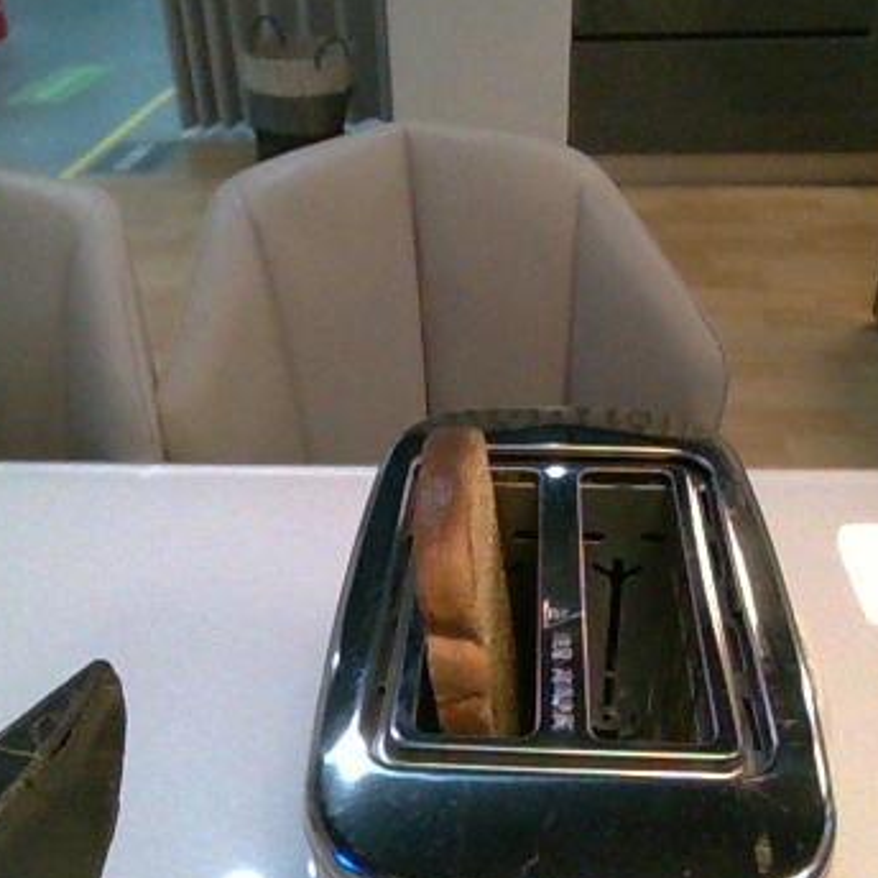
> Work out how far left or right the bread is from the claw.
Left by 0.006 meters.
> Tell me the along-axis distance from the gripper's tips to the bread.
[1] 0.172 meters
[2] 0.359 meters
1
